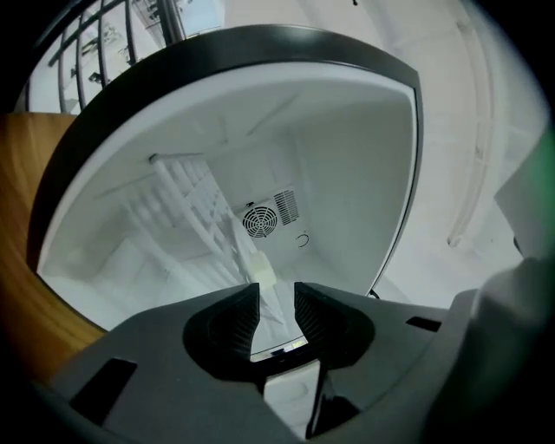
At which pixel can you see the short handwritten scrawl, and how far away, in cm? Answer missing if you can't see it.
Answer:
missing
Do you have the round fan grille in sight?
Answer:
Yes
